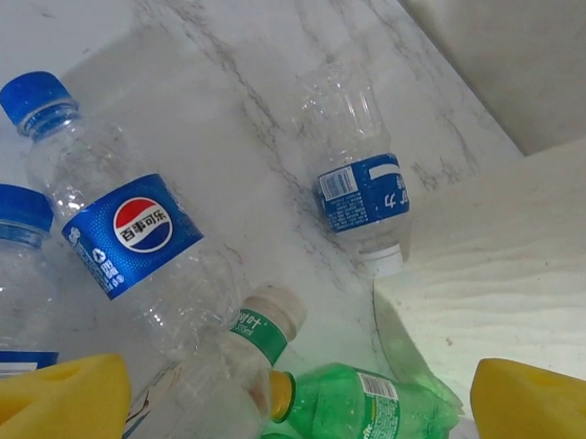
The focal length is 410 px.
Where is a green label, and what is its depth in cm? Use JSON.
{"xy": [254, 327], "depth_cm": 24.4}
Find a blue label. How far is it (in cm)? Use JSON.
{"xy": [135, 227], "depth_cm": 19.0}
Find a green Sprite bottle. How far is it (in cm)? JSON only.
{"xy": [354, 414], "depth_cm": 26.0}
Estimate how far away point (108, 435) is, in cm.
8.7
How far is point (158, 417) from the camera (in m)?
0.20
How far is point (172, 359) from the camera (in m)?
0.21
